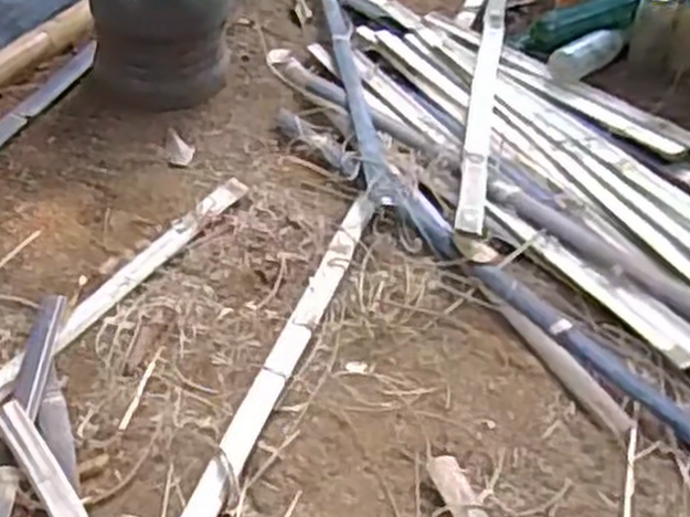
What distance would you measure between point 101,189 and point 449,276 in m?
0.545

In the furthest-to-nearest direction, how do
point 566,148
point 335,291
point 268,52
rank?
1. point 268,52
2. point 566,148
3. point 335,291

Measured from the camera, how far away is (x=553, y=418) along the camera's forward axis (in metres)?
1.083

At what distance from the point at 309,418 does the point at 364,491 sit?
0.110 metres

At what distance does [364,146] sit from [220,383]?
0.496 metres

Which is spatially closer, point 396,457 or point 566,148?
point 396,457

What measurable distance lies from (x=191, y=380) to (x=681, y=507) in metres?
0.547

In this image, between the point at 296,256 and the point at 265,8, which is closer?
the point at 296,256

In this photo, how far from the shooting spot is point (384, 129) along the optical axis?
144.5 centimetres

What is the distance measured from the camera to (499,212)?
4.330ft

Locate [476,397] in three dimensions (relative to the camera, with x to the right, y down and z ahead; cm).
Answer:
(15.0, 16.1, 109.7)

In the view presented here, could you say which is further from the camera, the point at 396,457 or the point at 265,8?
the point at 265,8

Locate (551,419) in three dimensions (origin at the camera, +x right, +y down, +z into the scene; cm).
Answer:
(23.1, 18.2, 108.2)

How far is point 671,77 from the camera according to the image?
1.611 metres

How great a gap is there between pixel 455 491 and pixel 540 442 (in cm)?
13.6

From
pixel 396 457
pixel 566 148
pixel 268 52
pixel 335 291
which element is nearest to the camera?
pixel 396 457

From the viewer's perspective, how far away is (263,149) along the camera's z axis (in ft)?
4.751

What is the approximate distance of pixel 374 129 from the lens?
144.3 cm

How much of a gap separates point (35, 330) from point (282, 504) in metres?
0.394

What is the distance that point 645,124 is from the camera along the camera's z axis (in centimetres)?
149.7

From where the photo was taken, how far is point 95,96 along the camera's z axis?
4.911 ft

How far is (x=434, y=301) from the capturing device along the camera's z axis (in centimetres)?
121.0

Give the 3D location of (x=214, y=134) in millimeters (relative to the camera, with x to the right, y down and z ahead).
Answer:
(-220, -210, 1471)
